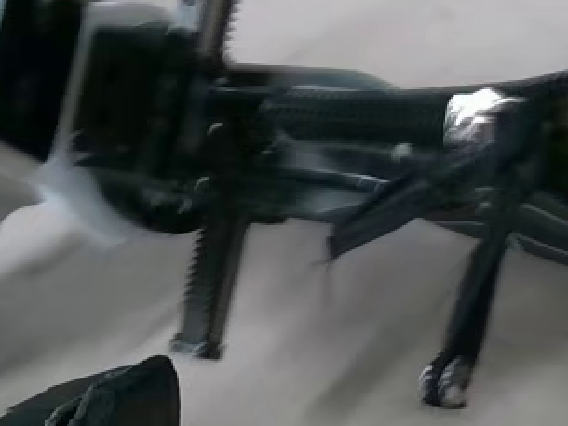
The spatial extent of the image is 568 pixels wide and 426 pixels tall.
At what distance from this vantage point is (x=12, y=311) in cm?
31.7

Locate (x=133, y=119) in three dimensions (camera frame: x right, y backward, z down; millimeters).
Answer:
(-33, -173, -21)

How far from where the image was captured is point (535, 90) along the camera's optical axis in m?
0.124

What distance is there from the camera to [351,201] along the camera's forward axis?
0.540ft

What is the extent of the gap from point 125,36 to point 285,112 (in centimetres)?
4.0

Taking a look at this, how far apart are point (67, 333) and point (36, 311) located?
0.024 m

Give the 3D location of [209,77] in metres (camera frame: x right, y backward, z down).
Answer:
(-0.017, -0.179, -0.031)

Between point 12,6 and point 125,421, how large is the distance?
0.276 feet

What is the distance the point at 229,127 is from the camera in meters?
0.177

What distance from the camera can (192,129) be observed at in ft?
0.587

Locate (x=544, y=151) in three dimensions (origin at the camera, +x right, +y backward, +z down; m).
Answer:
(0.045, -0.124, -0.011)

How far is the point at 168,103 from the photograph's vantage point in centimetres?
17.6

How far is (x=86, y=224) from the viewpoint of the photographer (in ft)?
0.670

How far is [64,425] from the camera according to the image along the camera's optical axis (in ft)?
0.237

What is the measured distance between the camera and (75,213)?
0.197 meters
